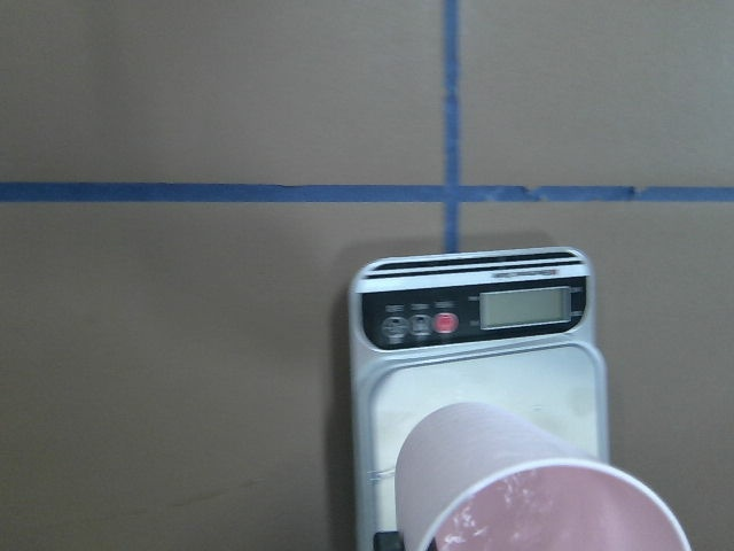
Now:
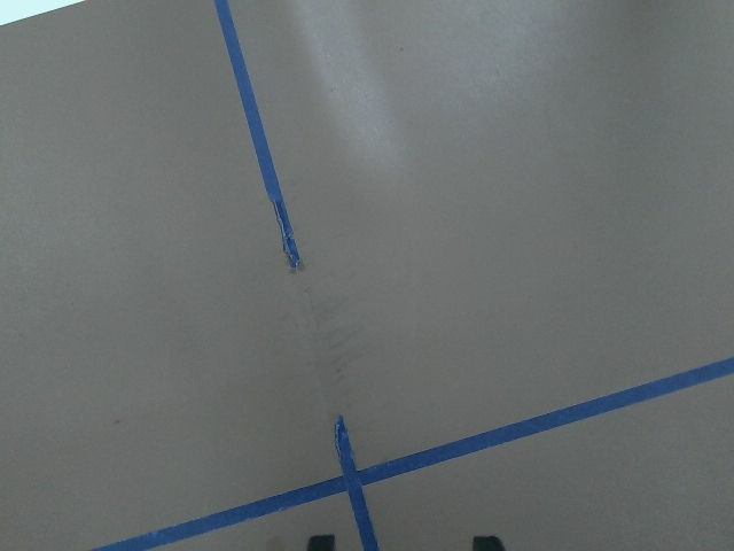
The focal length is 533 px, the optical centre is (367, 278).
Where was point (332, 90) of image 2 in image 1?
out of view
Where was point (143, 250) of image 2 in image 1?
out of view
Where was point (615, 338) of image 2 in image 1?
[64, 113]
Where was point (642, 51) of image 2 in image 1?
out of view
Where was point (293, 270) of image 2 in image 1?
out of view
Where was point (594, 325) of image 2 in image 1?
[41, 89]
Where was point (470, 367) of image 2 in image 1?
out of view
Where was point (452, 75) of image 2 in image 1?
out of view
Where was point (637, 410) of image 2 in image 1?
[62, 209]
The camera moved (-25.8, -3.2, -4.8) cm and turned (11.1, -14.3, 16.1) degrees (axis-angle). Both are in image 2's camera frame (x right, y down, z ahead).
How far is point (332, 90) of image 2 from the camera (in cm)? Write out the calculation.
In image 1: out of view, so can't triangulate
Estimated depth ≈ 39.5 cm
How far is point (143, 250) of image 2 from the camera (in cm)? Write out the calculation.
In image 1: out of view, so can't triangulate
Estimated depth ≈ 37.9 cm
